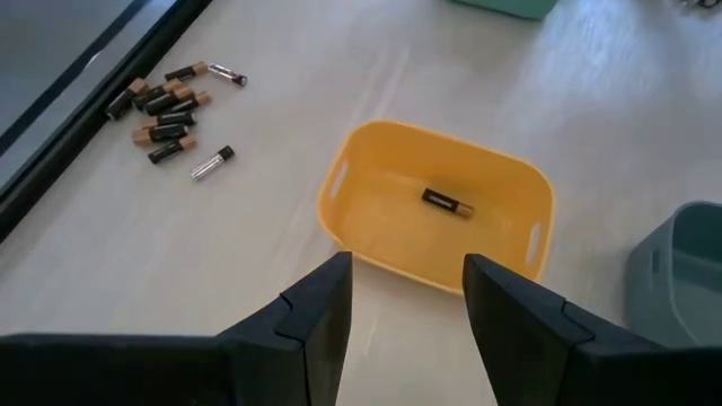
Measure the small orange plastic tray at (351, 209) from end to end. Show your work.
Real span ≈ 15.7 cm
Endpoints: (328, 175), (549, 246)
Apparent span = √((549 - 328)² + (246 - 175)²) = 232 px
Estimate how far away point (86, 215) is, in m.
0.313
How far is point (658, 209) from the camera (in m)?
0.313
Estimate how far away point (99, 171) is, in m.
0.333
